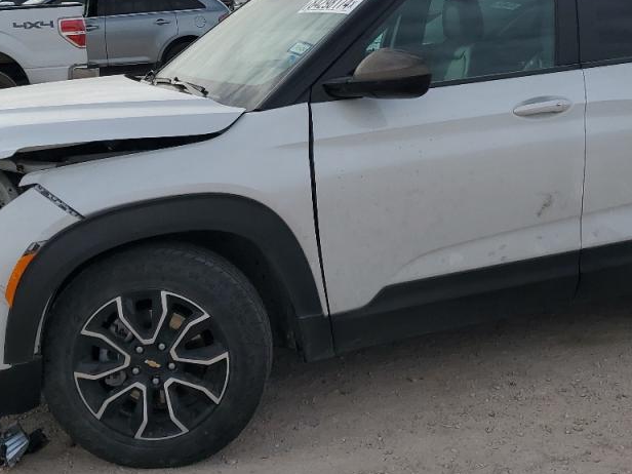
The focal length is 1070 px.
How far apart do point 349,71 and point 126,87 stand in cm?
111

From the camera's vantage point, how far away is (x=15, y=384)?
3.64m

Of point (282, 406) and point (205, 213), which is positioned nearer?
point (205, 213)

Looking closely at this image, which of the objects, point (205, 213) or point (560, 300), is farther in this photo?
point (560, 300)

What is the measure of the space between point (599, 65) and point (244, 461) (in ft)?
6.94

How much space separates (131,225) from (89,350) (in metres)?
0.47

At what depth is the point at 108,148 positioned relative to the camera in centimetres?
372

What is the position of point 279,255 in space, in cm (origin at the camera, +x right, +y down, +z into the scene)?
(-13, 7, 384)

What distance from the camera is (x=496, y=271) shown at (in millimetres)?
4185

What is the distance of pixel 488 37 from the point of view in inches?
165

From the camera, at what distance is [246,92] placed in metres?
4.04

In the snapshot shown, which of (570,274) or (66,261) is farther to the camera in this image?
(570,274)

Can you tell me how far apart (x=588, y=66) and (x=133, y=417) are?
2.25 meters

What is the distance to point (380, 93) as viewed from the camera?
3.76 meters

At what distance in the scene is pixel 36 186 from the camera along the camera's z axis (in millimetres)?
3632

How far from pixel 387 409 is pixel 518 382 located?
1.99 feet

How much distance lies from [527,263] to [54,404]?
1875 mm

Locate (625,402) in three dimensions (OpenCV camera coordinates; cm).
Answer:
(124, 66, 428)

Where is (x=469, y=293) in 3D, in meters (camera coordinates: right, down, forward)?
(0.60, 0.22, 4.16)

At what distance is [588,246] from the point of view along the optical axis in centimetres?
434

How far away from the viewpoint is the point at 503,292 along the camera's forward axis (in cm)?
423
